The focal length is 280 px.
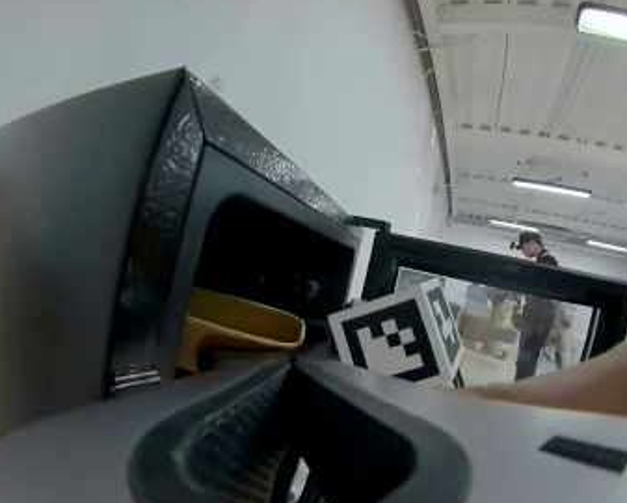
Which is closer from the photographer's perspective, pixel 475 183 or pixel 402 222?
pixel 402 222

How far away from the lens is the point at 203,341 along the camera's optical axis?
20.9cm

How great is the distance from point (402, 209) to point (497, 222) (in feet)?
13.280

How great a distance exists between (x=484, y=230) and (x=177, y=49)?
628.6 cm

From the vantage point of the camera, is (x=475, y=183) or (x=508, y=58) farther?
(x=475, y=183)

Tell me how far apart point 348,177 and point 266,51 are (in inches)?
26.82

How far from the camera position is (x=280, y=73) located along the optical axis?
0.662 metres

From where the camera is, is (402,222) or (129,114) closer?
(129,114)

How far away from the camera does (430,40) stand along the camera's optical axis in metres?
1.711

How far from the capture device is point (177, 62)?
412 millimetres

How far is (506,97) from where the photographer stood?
2347 millimetres

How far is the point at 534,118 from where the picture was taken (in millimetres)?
2506

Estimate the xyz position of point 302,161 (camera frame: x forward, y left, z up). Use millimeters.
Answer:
(853, 33, 285)

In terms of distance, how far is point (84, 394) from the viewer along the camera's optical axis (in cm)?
8.8

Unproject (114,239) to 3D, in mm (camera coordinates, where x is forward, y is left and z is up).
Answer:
(80, 66, 3)

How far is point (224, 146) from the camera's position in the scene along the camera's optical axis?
0.354 feet

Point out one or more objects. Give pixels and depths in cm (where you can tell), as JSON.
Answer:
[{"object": "fridge", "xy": [75, 254], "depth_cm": 8.7}, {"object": "container", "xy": [239, 328]}]

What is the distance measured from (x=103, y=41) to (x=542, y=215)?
6.528 m
